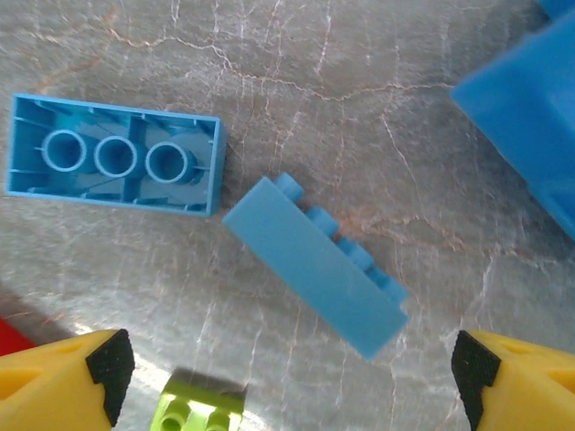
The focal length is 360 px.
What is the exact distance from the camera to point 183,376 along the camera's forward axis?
141 millimetres

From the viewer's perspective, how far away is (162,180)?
0.114 m

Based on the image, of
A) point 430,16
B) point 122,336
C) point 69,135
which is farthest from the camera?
point 430,16

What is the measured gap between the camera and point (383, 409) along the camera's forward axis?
0.475 ft

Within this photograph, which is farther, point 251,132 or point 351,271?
point 251,132

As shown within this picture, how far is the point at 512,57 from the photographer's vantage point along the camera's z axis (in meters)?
0.087

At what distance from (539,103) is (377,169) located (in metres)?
0.059

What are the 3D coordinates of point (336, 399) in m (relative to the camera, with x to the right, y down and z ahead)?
(0.020, 0.074, 0.144)

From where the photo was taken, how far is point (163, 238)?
0.137m

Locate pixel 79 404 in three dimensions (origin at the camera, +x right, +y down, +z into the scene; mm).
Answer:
(-42, 39, 73)

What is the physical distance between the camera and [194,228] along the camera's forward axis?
13.7cm

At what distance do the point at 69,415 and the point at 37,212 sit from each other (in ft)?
0.301

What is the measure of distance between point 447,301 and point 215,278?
93 millimetres

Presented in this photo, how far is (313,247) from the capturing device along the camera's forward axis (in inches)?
4.25

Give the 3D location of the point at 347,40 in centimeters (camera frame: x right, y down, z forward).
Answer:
(2.3, -6.6, 13.4)

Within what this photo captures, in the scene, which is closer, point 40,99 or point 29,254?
point 40,99

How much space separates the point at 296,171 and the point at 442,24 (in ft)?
0.262

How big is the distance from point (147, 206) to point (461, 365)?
100 millimetres

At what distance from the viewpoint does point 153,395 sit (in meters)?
0.141

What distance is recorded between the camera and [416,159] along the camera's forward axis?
5.43 inches

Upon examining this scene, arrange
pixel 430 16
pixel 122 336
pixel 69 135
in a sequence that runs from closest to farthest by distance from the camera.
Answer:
pixel 122 336
pixel 69 135
pixel 430 16

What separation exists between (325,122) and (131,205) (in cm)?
7.5
